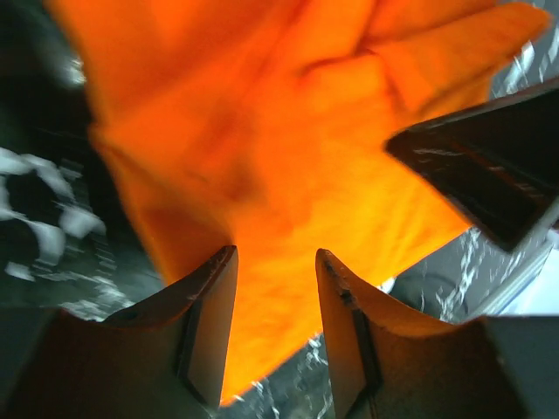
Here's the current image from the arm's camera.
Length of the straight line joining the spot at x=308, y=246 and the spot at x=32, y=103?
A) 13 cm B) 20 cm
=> A)
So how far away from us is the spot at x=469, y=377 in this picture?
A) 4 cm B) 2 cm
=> A)
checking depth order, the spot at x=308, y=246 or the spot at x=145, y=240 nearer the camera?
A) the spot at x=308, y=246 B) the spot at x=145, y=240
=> B)
